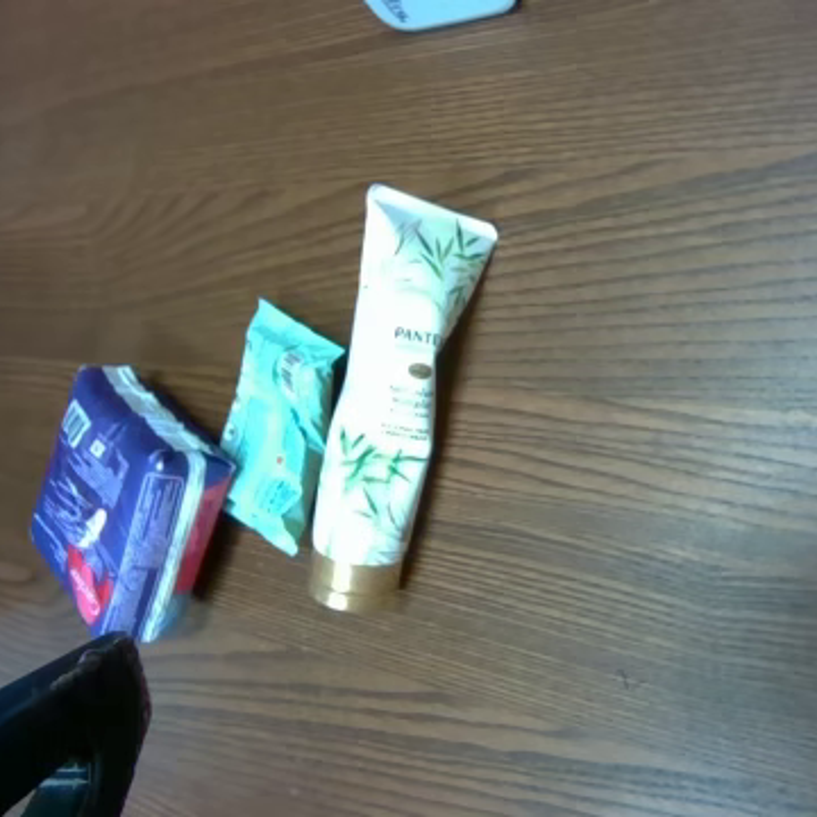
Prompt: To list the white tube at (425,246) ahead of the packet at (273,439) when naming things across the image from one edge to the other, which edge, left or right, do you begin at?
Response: Right.

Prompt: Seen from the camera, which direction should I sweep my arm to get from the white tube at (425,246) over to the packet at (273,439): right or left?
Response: Left.

